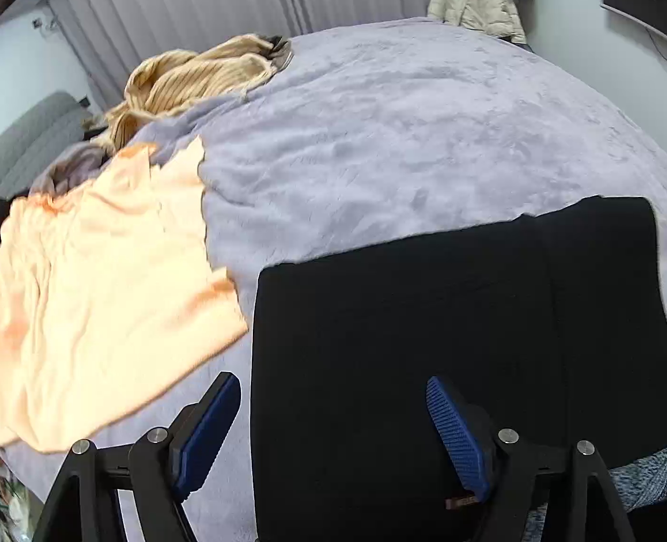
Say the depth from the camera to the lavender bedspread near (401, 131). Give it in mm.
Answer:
The depth is 346 mm.
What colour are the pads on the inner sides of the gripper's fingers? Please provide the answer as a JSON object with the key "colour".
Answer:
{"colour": "blue"}
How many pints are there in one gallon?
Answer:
Eight pints
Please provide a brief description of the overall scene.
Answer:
Several garments, including a black one, a peach one and a striped tan one, are spread over a bed with a lavender-grey cover. Grey curtains hang in the background, and the two fingers of a gripper are visible in the foreground.
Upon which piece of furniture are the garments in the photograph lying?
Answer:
A bed
